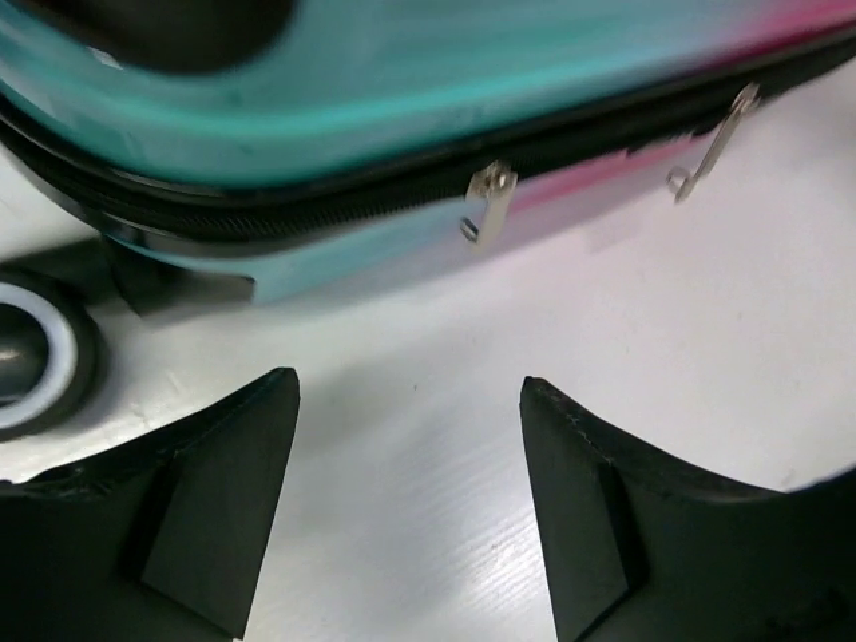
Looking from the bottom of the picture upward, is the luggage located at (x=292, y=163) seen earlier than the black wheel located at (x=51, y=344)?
No.
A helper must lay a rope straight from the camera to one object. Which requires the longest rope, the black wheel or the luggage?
The black wheel.
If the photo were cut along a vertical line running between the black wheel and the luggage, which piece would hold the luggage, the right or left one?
Right.
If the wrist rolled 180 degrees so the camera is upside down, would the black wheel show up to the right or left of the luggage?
Right.
